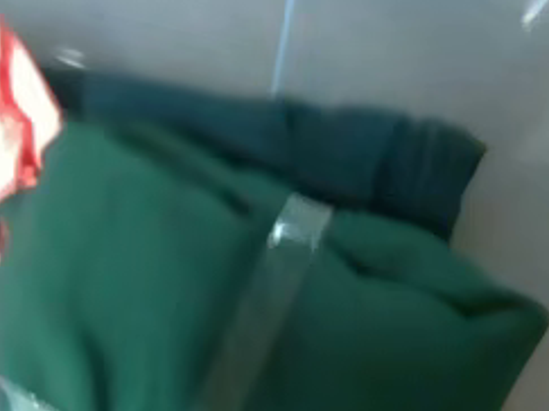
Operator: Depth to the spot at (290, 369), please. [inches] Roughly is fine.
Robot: About 7 inches from the camera.
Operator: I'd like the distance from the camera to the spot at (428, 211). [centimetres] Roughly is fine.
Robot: Depth: 26 centimetres.
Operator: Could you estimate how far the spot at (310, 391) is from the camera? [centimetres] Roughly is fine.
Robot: Somewhere near 17 centimetres.
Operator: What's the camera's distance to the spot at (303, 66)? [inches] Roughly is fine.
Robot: I'd say 10 inches.
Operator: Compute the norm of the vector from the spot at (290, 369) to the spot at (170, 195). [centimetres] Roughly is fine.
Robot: Best guess: 5 centimetres.
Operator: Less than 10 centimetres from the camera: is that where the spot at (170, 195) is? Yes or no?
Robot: No.
